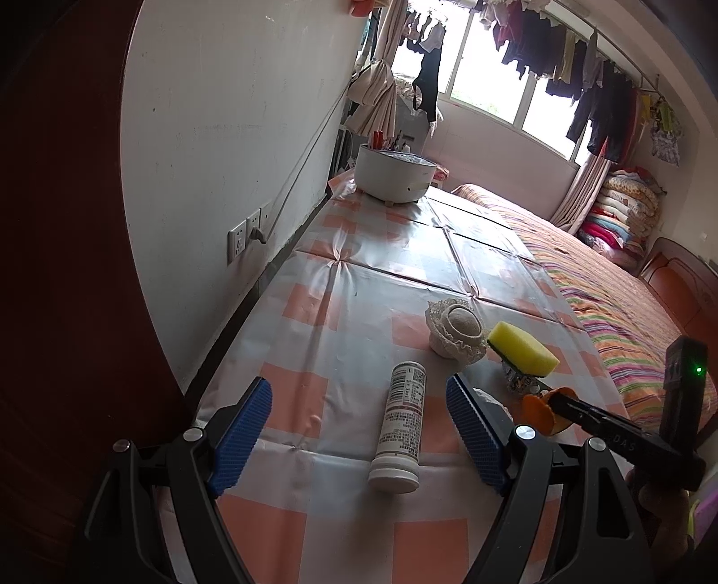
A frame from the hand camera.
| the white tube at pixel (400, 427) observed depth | 16.8 cm |
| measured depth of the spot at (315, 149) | 105.1 cm |
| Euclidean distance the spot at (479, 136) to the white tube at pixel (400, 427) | 275.9 cm |
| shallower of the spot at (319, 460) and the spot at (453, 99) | The spot at (319, 460) |
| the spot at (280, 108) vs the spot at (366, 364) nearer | The spot at (366, 364) |
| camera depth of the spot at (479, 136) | 206.8 cm |
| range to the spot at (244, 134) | 46.1 cm |
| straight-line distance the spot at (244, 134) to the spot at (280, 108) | 18.9 cm |
